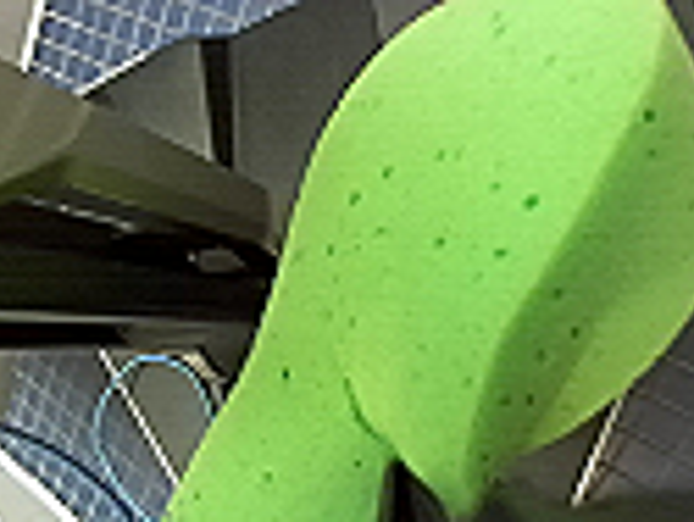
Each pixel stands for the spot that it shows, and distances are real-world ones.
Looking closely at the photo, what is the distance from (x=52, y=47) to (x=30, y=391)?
2.230 feet

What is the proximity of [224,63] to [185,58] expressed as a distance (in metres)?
0.04

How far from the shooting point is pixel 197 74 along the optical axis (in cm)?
49.4

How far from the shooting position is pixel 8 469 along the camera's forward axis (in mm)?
875

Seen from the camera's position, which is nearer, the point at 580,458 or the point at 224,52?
the point at 580,458

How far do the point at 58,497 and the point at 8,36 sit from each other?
0.89 meters

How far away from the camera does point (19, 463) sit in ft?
2.94

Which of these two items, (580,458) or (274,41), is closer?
(580,458)

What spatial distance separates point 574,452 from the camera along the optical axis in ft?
1.14

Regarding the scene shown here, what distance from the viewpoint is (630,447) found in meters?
0.53

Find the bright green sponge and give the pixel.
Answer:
(491, 236)

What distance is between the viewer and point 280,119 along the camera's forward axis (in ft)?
1.61

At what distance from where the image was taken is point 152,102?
516 millimetres

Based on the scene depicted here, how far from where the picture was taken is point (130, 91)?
531mm

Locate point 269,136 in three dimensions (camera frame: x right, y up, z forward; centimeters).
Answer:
(-7.9, 12.7, 49.4)

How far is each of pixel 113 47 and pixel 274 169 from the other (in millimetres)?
602

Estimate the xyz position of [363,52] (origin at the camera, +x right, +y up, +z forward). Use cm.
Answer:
(1.6, 19.3, 45.0)
